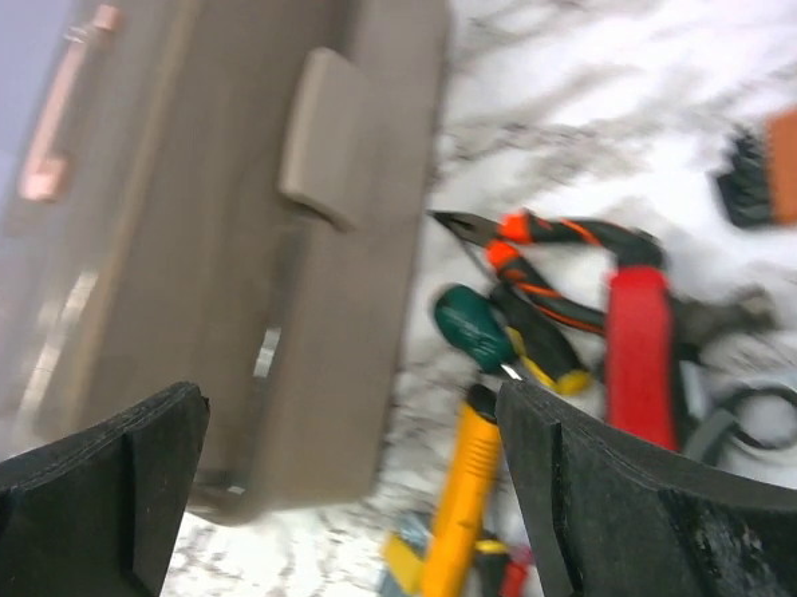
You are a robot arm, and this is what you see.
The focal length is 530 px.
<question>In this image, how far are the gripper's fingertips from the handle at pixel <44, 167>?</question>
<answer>0.254 m</answer>
